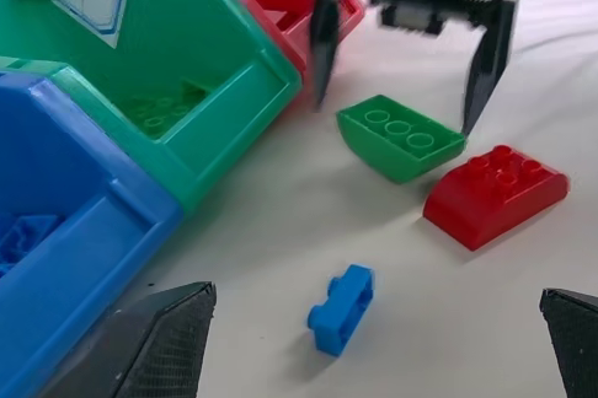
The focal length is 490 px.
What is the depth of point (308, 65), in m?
0.262
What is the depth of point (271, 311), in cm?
19.1
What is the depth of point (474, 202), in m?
0.206
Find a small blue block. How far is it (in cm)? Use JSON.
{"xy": [334, 319], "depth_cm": 16.5}
